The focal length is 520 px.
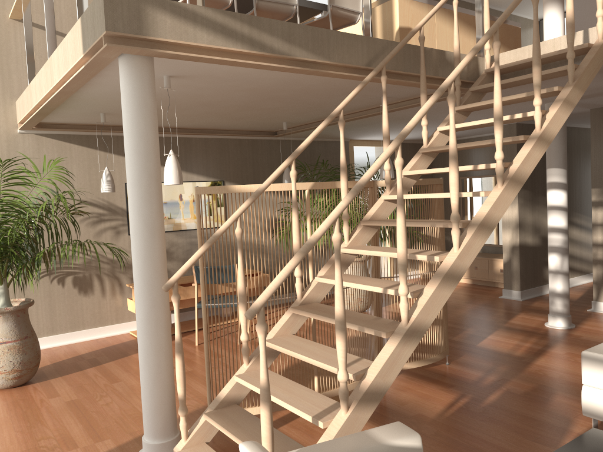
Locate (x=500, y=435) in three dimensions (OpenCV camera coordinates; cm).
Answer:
(124, 131, 325)

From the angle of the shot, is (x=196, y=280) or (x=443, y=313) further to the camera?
(x=196, y=280)

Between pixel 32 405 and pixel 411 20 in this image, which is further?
pixel 411 20

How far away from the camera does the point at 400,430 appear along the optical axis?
2127 millimetres

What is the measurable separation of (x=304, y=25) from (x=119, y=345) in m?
4.04

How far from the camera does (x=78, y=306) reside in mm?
6002

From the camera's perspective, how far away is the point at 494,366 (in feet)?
14.8

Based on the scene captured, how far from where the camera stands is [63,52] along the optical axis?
360cm

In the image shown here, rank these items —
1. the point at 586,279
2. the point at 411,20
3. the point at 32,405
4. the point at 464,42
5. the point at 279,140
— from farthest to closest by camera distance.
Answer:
the point at 586,279
the point at 279,140
the point at 464,42
the point at 411,20
the point at 32,405

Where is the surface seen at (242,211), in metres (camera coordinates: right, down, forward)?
(-0.35, -0.09, 3.13)

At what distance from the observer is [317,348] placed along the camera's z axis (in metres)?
2.99

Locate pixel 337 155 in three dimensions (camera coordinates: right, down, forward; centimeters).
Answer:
(56, -110, 817)

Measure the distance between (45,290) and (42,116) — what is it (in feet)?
6.68

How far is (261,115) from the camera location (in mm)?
5879

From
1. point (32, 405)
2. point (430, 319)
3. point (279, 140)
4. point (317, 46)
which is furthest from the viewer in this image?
point (279, 140)

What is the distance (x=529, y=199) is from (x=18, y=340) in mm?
6283

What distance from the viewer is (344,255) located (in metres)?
3.58

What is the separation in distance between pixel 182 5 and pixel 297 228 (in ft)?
4.87

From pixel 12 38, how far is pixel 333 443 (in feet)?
18.2

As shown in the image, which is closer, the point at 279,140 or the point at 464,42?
the point at 464,42

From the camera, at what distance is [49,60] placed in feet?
13.2

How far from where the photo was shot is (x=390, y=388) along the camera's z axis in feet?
13.5

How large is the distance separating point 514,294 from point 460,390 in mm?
3532
